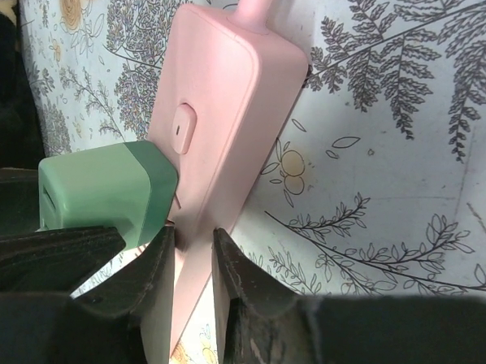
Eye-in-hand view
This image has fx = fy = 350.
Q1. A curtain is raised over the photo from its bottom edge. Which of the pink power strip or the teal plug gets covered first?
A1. the teal plug

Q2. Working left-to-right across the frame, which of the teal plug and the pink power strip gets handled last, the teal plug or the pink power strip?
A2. the pink power strip

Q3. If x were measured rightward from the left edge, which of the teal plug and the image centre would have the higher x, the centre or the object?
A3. the centre

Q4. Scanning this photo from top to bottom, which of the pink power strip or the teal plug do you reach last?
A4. the teal plug

